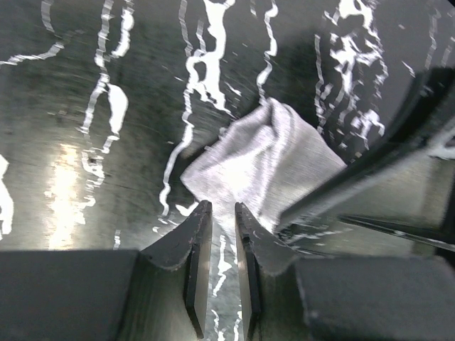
Query: How long is a straight line from the fingertips to the cloth near (271, 158)? I need it in inches. Leave out the unit.
Result: 1.9
